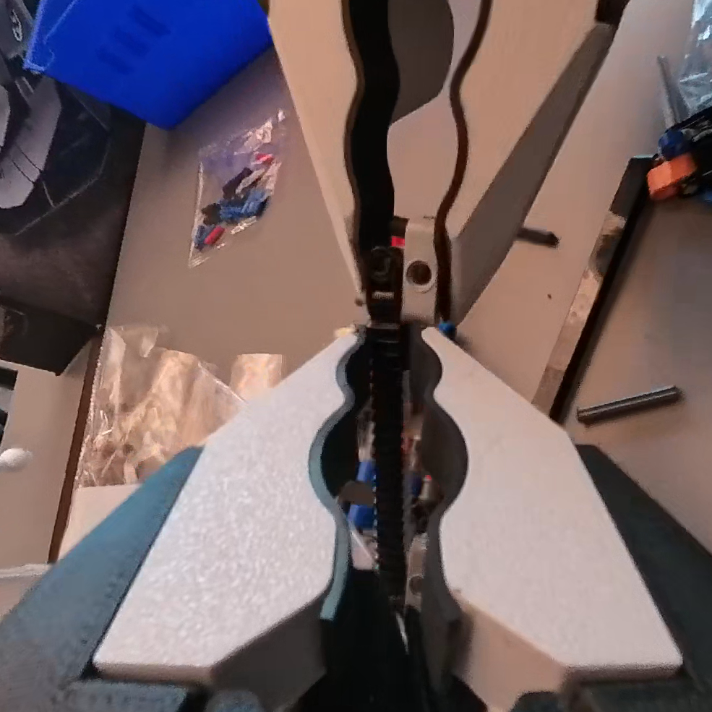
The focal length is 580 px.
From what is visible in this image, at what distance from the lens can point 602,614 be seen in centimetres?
6.5

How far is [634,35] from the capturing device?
0.723ft

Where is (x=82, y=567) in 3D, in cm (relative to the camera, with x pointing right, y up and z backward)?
(-3.4, -2.7, -7.5)

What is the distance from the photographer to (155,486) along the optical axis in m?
0.088

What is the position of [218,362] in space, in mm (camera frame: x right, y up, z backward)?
(-79, -6, -351)

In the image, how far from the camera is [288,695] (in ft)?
0.233

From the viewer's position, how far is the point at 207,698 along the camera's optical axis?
0.060 meters

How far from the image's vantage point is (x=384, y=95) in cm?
12.7

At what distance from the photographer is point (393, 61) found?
0.129 meters

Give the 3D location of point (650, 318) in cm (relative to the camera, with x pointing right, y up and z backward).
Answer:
(9.7, 1.1, -18.4)

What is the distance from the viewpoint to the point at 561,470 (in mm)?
86

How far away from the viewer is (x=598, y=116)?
0.726ft
